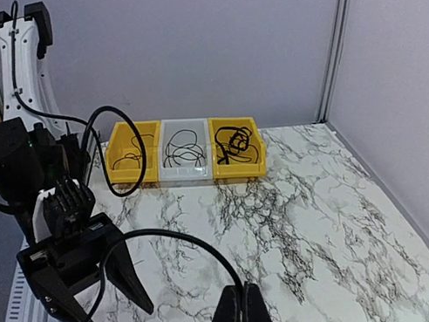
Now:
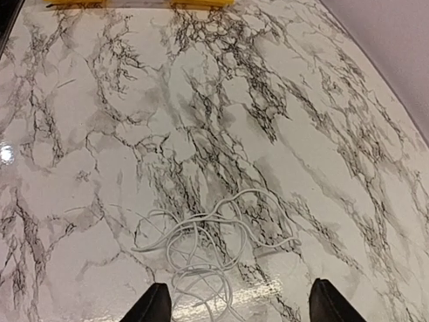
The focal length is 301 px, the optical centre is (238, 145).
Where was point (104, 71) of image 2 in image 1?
[166, 253]
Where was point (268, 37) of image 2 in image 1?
[297, 202]
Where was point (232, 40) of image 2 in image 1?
[267, 212]
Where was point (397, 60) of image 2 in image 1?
[414, 195]
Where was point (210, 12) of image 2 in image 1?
[247, 184]
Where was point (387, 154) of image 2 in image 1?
[403, 292]
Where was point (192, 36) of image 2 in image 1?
[234, 213]
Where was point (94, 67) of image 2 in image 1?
[158, 249]
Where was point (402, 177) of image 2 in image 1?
[416, 309]
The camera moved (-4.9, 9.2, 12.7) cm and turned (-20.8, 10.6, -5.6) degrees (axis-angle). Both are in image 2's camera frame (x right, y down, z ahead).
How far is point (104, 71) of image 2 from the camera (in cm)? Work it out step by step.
In image 1: (166, 253)
Lens distortion: too large to triangulate
Estimated depth ≈ 38.7 cm
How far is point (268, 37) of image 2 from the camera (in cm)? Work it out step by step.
In image 1: (297, 202)
Lens distortion: too large to triangulate
Estimated depth ≈ 53.7 cm
